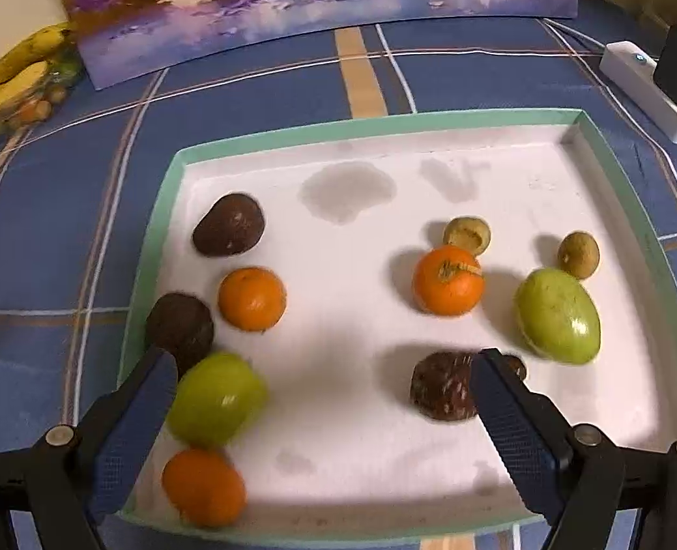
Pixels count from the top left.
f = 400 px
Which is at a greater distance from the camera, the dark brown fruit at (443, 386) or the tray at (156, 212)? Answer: the tray
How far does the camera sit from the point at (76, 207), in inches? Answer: around 11.0 inches
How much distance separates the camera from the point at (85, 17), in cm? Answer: around 30.9 centimetres
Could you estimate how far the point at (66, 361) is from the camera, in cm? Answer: around 21.6 centimetres
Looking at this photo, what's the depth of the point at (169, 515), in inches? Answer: around 6.5 inches
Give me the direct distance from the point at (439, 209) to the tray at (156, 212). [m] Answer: around 0.174 metres
